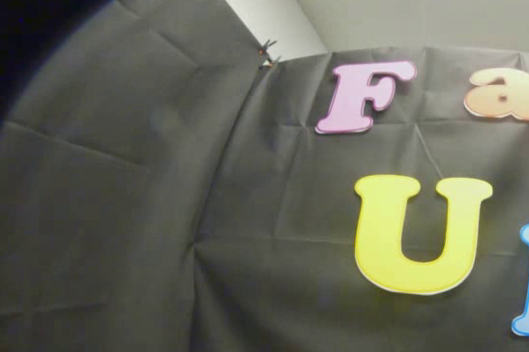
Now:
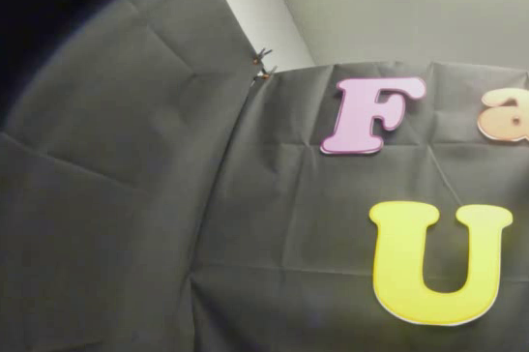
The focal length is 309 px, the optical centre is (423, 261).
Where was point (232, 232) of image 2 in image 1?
[233, 207]
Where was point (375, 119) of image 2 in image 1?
[366, 100]
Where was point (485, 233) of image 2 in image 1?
[464, 205]
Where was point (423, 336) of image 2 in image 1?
[401, 305]
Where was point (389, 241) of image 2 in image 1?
[371, 212]
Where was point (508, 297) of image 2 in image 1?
[488, 270]
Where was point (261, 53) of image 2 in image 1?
[266, 45]
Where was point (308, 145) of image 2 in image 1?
[304, 126]
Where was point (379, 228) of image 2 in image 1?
[363, 200]
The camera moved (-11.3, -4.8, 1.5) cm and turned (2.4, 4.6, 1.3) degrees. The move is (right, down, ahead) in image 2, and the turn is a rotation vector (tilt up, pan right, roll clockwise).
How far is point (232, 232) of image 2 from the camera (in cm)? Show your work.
In image 1: (233, 207)
Lens distortion: too large to triangulate
Estimated depth: about 74.0 cm
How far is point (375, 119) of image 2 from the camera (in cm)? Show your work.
In image 1: (366, 100)
Lens distortion: too large to triangulate
Estimated depth: about 83.7 cm
